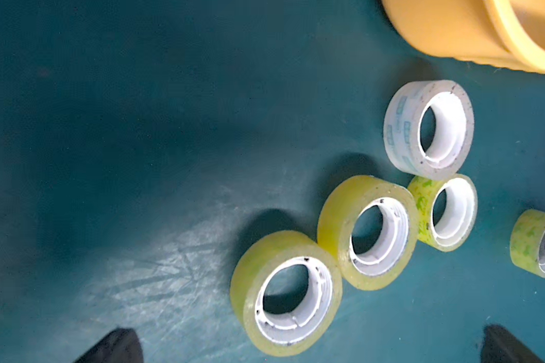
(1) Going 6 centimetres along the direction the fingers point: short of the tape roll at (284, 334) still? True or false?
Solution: False.
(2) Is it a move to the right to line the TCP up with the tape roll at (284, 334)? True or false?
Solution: False.
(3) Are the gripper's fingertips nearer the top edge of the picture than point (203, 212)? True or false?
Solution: False.
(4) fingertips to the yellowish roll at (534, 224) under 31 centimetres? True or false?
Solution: True.
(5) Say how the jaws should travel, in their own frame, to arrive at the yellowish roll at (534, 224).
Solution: Right: 15.2 centimetres; down: 7.1 centimetres; forward: 12.0 centimetres.
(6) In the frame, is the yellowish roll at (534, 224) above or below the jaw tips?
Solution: Above.
